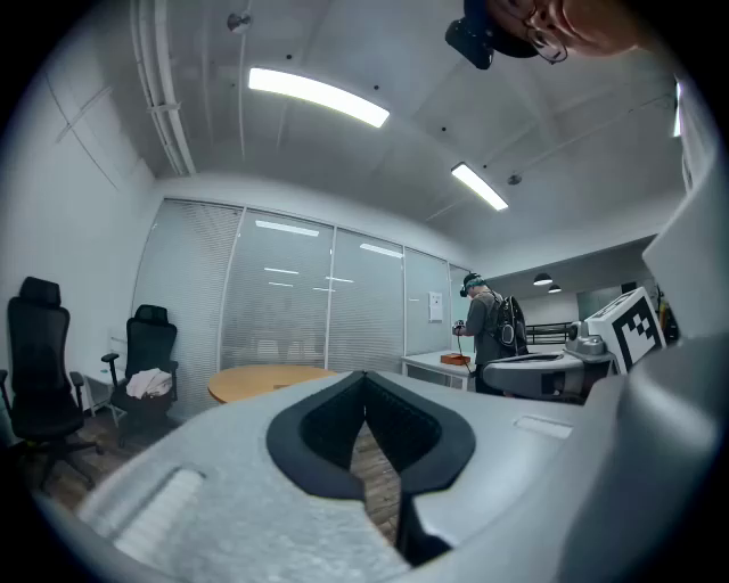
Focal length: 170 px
straight-line distance the table at <268, 379> to the point at <361, 311> - 4.2 ft
the table at <268, 379> depth - 3.4 ft
the point at <374, 286> depth (from camera) - 7.4 ft
the point at <472, 204> camera range - 10.3 ft
the point at <341, 259> range from camera - 6.9 ft
the point at <341, 231> z-depth - 7.1 ft
the point at <332, 226> depth (from camera) - 7.0 ft
depth reading for the point at <361, 311> - 6.9 ft
